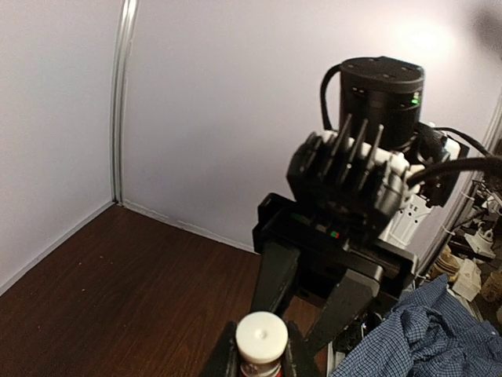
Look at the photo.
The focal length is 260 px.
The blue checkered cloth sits 19.5 inches from the camera.
